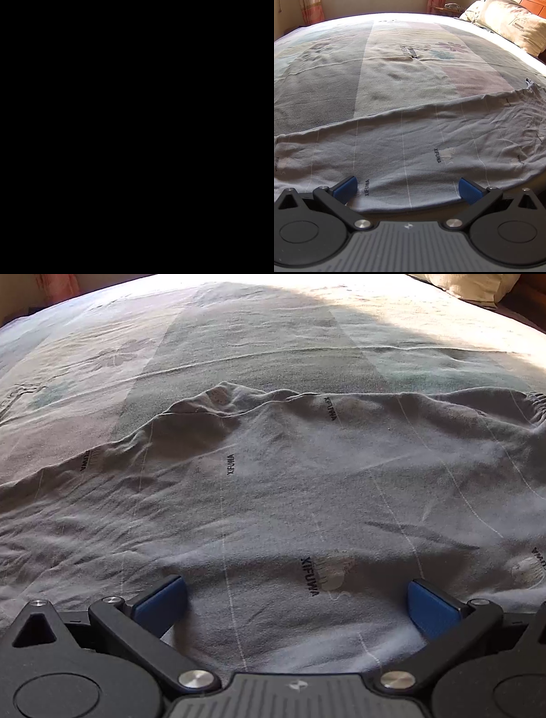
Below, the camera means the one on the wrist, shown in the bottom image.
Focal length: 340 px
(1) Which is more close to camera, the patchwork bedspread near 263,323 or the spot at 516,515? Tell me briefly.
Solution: The spot at 516,515, it seems.
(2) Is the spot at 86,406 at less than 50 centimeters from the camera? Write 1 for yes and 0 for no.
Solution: 1
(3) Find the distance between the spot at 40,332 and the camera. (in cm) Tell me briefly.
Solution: Looks like 66.3 centimeters.
